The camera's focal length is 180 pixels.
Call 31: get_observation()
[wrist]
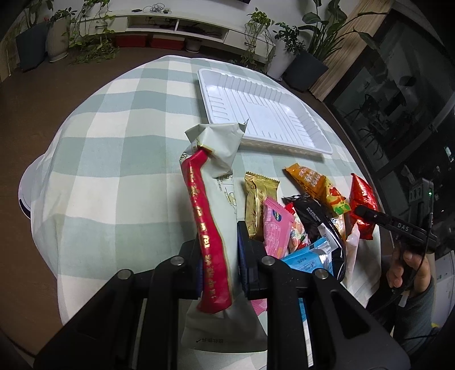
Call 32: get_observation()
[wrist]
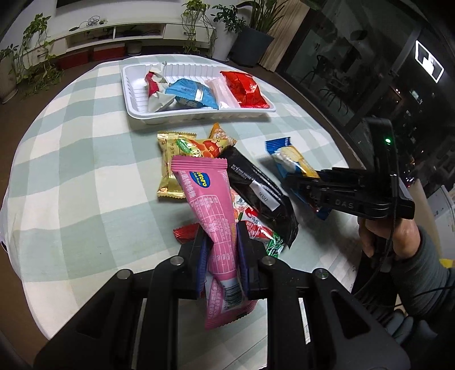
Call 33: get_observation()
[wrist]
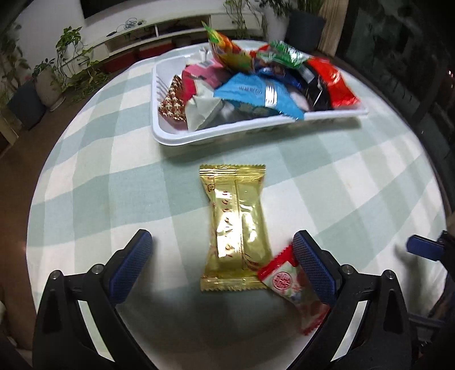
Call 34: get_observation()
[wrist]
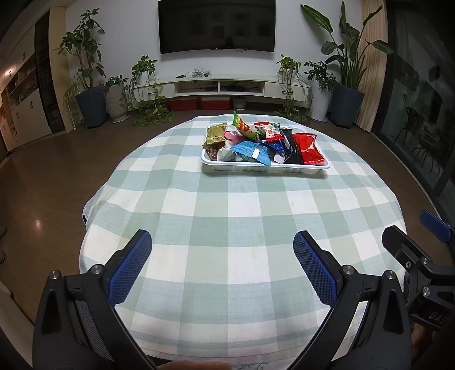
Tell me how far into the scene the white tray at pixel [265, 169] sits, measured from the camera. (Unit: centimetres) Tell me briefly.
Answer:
Estimated at 35.1 centimeters.
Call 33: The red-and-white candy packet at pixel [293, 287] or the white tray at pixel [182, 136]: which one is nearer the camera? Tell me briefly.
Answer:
The red-and-white candy packet is closer.
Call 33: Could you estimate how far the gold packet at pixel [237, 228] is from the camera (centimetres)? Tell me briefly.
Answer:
11.7 centimeters from the camera.
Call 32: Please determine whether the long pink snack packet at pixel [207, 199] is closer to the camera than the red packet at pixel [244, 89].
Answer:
yes
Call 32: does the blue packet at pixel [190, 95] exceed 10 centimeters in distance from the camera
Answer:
yes
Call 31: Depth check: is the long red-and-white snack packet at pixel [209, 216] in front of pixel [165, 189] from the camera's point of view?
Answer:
yes
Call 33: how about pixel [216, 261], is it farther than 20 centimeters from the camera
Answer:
no
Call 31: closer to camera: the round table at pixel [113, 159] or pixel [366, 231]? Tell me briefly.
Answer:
The round table at pixel [113, 159] is nearer.
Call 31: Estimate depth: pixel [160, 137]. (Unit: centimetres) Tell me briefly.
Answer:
About 21.4 centimeters.
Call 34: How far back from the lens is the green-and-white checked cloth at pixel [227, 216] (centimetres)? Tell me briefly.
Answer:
28.0 centimeters.
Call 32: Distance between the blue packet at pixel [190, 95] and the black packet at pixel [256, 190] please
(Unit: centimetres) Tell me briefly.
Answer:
That's roughly 16.7 centimeters.
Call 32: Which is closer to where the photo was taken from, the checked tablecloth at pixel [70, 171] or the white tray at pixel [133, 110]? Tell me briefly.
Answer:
It's the checked tablecloth.
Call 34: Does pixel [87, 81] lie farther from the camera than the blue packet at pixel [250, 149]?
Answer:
yes
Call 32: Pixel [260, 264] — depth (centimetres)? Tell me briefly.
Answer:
Roughly 7.7 centimeters from the viewpoint.
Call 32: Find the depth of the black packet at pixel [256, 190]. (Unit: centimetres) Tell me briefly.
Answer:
I'd say 20.3 centimeters.
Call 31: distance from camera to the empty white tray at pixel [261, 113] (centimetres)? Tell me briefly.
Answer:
Approximately 34.1 centimeters.
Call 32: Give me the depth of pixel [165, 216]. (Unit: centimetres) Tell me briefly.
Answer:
That's 17.7 centimeters.
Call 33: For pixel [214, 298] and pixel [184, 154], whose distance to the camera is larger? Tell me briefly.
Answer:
It's pixel [184, 154].
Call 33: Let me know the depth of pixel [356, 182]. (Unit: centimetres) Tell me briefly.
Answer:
Looks like 14.8 centimeters.
